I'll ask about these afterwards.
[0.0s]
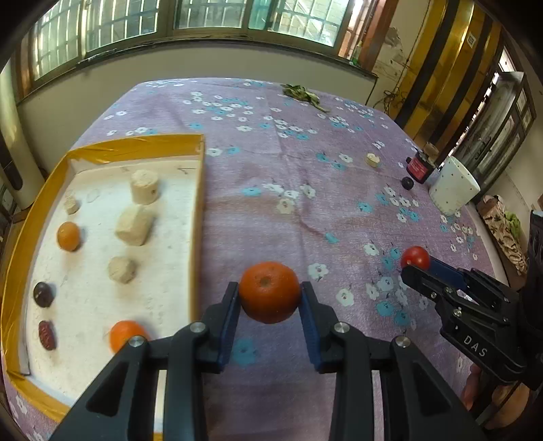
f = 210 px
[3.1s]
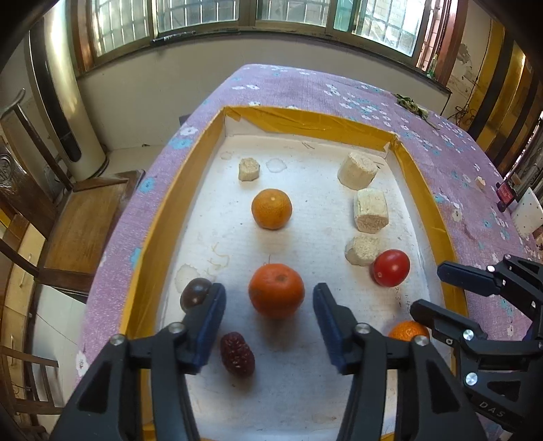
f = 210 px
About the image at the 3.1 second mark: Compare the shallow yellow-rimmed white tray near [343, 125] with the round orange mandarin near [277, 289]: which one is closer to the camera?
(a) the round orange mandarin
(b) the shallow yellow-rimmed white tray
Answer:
a
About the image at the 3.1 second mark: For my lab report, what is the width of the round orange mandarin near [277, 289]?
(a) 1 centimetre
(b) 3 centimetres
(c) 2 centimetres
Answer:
b
